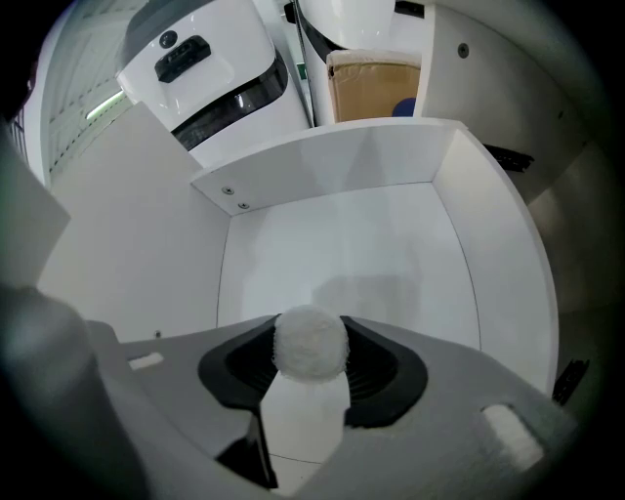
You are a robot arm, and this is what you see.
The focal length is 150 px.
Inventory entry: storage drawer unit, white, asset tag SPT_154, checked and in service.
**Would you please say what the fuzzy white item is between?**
It is between the two black fingers of the gripper.

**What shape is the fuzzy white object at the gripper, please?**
It is round, like a ball.

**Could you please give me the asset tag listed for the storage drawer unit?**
The asset tag listed for the storage drawer unit is SPT_154.

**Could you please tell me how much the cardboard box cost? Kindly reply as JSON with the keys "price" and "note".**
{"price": null, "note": "The price can't be told from the photo."}

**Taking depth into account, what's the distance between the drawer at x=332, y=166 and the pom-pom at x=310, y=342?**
0.156 m

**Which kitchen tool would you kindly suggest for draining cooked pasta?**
A colander

